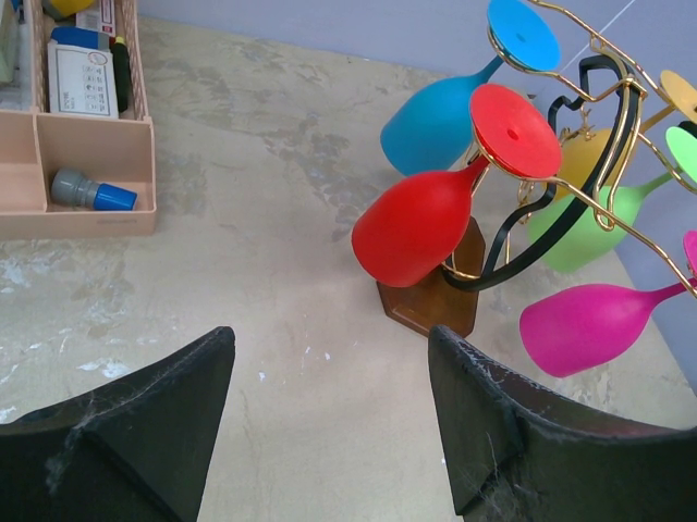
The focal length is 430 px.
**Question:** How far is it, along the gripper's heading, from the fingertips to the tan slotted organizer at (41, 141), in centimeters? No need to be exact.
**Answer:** 21 cm.

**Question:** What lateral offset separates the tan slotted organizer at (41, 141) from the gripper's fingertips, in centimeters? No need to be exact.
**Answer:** Left by 24 cm.

